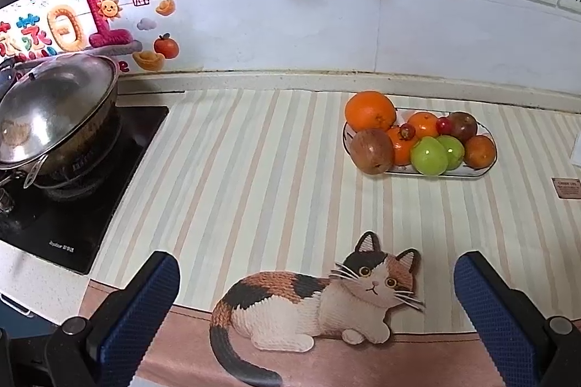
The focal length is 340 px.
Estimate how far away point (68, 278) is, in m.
0.419
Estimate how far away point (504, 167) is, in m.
0.547
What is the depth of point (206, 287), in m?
0.427
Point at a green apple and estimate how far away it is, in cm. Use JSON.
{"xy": [427, 155], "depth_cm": 48.4}
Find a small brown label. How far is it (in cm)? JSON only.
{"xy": [568, 187], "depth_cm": 50.5}
